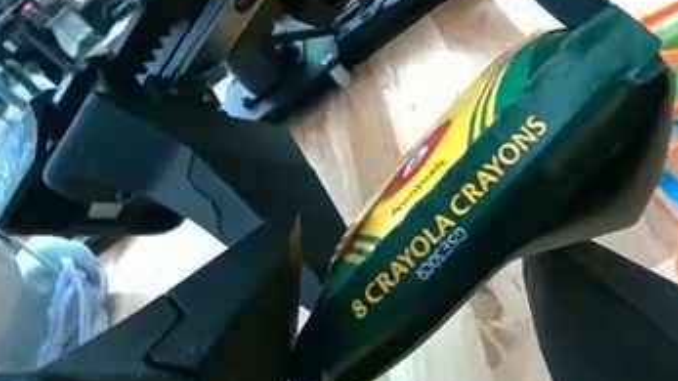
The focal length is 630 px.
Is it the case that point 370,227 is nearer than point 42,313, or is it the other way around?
point 370,227

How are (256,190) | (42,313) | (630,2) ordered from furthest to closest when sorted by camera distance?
(42,313), (630,2), (256,190)

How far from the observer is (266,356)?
7.0 cm

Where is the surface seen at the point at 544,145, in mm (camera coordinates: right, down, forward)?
(26, -6, 79)

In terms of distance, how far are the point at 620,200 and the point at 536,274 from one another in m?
0.020

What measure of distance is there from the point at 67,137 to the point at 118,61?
24 mm

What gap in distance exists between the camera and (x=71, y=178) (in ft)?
0.471

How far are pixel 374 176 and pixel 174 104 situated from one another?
23.9 cm

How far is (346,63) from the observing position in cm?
49.7

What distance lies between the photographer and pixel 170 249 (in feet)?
1.662

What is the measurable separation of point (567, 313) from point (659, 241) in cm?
16.5

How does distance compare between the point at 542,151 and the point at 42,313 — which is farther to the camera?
the point at 42,313

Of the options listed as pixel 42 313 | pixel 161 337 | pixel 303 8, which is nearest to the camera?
pixel 161 337

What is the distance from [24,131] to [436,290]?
0.381ft

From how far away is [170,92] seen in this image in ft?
0.517

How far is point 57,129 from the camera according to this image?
0.498 ft

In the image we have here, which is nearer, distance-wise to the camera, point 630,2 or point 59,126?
point 59,126

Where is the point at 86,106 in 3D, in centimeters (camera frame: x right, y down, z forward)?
(-5.4, -1.8, 13.7)

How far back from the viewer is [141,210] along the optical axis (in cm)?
18.6

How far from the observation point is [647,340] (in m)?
0.068

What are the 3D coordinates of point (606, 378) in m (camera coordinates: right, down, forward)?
(0.033, 0.023, 0.078)

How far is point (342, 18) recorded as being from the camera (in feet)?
1.703
